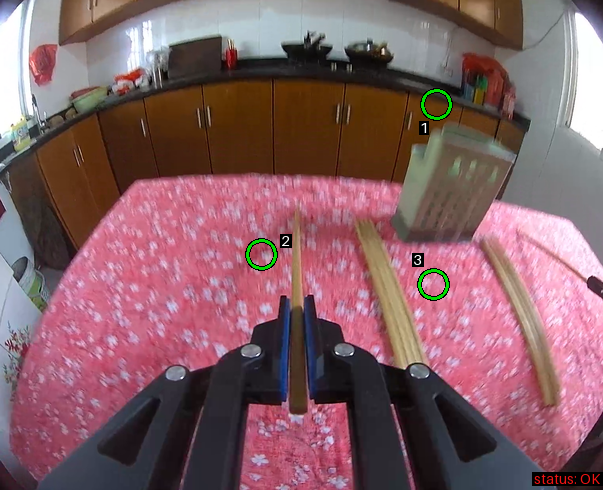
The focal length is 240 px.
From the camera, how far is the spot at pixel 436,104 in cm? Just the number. 112.4
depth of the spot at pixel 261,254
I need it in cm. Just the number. 26.2
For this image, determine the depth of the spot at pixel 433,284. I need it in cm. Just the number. 24.1
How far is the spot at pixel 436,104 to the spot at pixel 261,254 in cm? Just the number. 148.9
